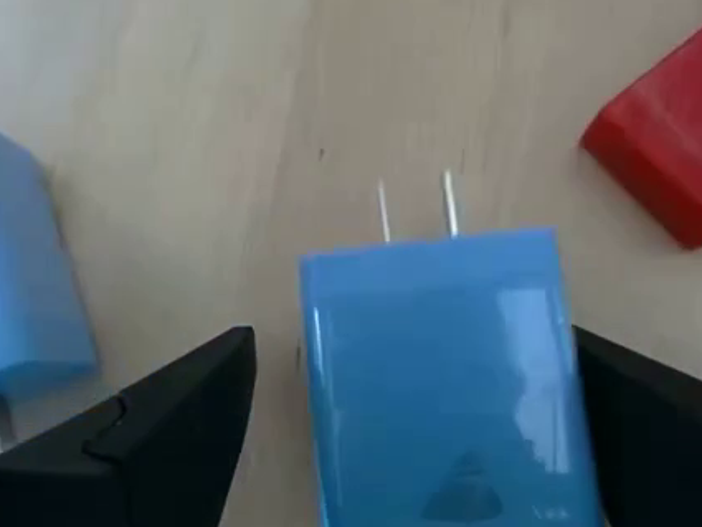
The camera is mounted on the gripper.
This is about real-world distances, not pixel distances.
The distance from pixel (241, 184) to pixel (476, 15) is 7 centimeters.
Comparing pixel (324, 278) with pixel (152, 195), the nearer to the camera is pixel (324, 278).
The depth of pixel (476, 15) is 13 centimeters.
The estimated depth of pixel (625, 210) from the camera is 12 centimeters.
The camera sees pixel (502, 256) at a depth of 9 centimeters.
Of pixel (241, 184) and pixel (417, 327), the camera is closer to pixel (417, 327).
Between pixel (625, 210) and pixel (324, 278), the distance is 7 centimeters.
